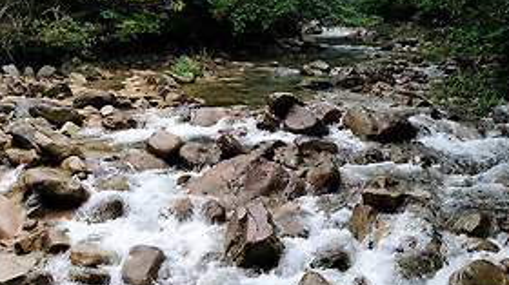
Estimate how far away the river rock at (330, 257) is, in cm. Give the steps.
Endpoints: (313, 258), (351, 263)
Real span ≈ 37.6 cm
Apparent span = √((351 − 313)² + (263 − 258)²) = 38 px
Focal length ≈ 430 px
Depth = focal length × real span ÷ apparent span = 430 × 37.6 ÷ 38 = 425.5 cm
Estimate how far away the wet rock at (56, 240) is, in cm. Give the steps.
Endpoints: (56, 227), (56, 253)
Real span ≈ 26.6 cm
Apparent span = 253 − 227 = 26 px
Depth = focal length × real span ÷ apparent span = 430 × 26.6 ÷ 26 = 439.9 cm
